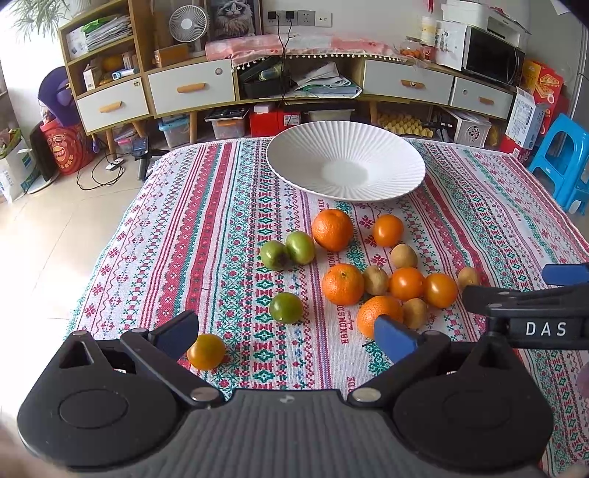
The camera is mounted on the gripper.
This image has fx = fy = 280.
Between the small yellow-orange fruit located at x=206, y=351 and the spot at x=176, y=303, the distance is 6 cm.
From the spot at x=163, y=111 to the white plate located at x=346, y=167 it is 85 cm.
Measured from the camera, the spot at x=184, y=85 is 78 cm away.
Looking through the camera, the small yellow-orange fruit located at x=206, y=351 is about 16 cm away.
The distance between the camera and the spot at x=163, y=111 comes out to 84 cm.
